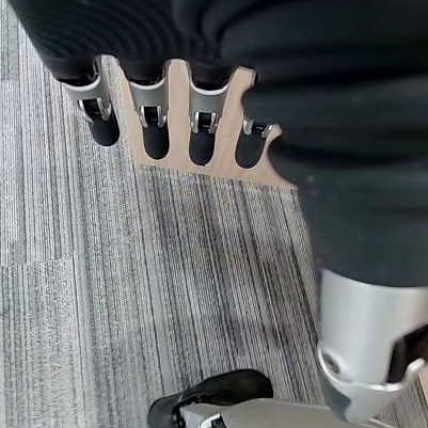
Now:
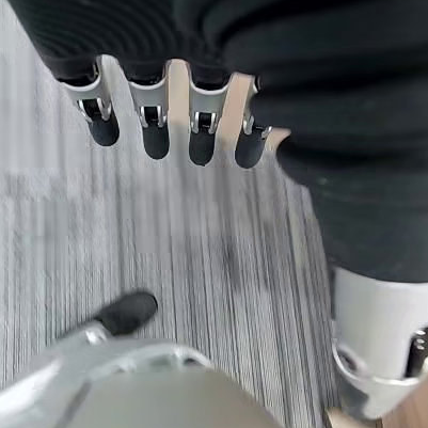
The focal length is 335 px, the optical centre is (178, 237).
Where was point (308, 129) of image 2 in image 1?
on the gripper
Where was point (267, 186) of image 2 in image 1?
[258, 223]
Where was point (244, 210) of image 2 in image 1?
[234, 254]
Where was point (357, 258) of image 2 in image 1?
on the gripper
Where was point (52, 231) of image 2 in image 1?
[12, 303]
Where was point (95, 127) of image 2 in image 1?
on the gripper
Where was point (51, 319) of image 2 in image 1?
[11, 410]
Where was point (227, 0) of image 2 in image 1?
on the gripper
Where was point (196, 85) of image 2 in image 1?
on the gripper
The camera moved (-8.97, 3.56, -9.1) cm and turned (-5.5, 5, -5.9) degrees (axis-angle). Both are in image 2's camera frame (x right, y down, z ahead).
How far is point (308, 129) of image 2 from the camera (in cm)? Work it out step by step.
Match in image 1: it moves with the camera, so can't triangulate
Depth ≈ 5.9 cm
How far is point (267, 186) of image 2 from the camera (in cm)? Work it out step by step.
Match in image 1: (258, 223)
Lens distortion: small
Corrected for the turn = (258, 223) rotated by (5.5, -5, 5.9) degrees = (231, 198)
Disparity in x = 231 - 267 = -36 px
Pixels from centre = 231 - 178 = 53 px
Depth = (focal length × move right - pixels from centre × move ahead) / disparity = (335 × (-8.97) - 53 × (-9.1)) / (-36) = (-3004.95 - (-482.3)) / (-36) = -2522.65 / (-36) = 70.1 cm
